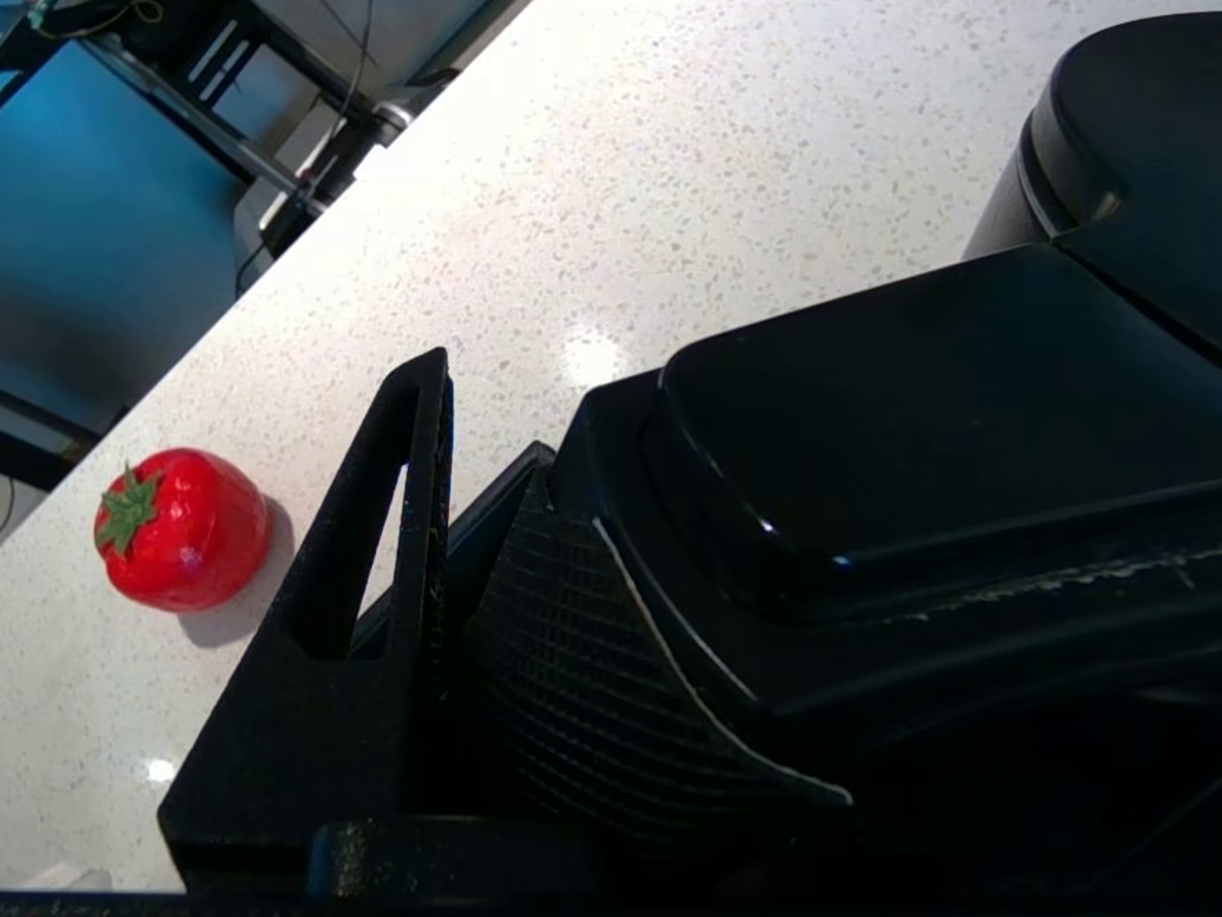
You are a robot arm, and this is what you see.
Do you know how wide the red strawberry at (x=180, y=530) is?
About 8.1 cm.
